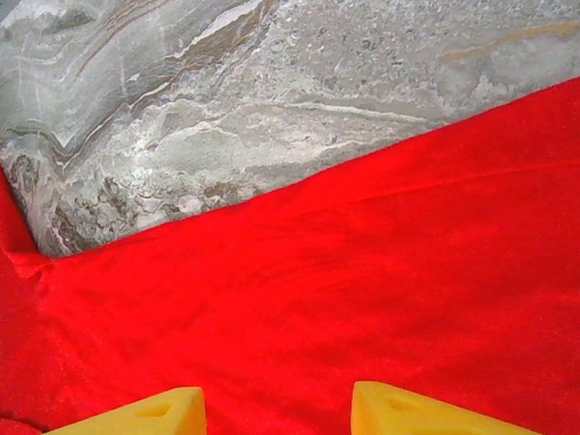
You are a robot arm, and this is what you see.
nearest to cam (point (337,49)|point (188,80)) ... Point (337,49).
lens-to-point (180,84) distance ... 9.4 inches.
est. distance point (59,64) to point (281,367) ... 10.2 inches.
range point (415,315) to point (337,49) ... 4.3 inches.
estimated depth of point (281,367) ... 7.9 inches.
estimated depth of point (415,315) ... 6.5 inches.
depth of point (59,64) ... 12.2 inches.
